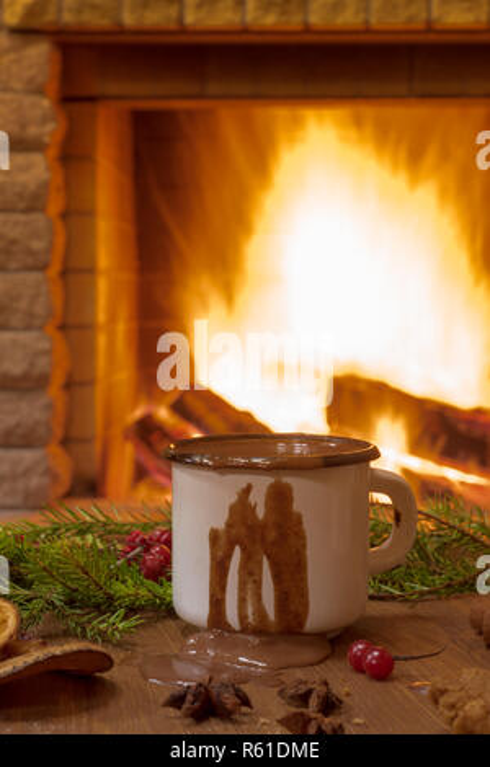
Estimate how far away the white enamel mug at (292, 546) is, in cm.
58.4
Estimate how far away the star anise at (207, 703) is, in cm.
47.9
